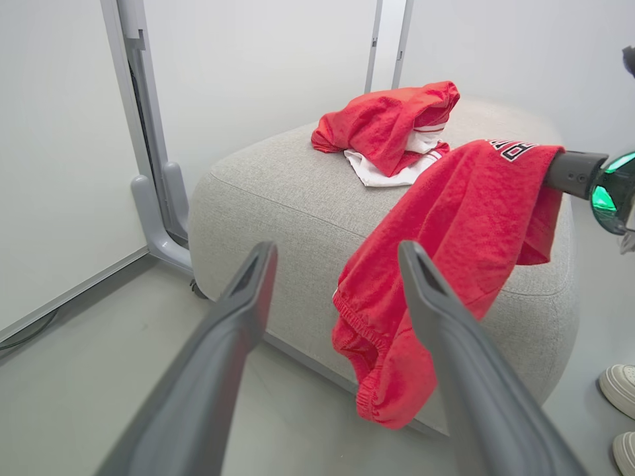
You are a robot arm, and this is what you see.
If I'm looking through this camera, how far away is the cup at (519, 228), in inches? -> I'd need a view that shows the cup, and this one doesn't.
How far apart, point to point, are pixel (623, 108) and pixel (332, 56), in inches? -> Best guess: 40.1 inches.
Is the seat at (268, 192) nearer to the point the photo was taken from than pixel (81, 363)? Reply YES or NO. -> YES
